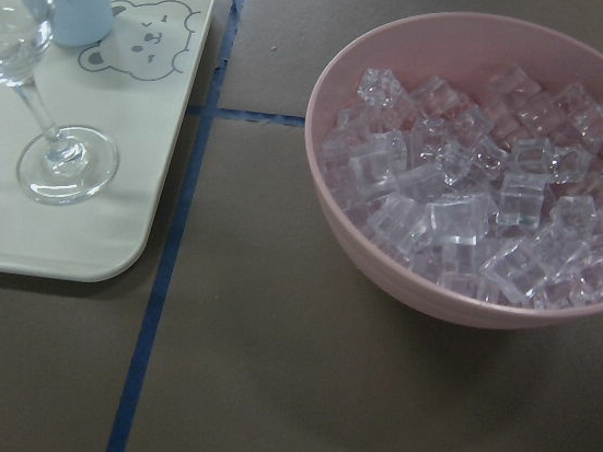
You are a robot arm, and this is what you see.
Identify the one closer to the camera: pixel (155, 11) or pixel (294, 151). Pixel (294, 151)
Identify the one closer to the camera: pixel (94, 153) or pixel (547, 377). Pixel (547, 377)
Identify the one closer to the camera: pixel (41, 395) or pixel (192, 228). Pixel (41, 395)
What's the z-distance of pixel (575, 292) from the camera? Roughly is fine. 25 centimetres
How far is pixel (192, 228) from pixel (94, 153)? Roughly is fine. 10 centimetres
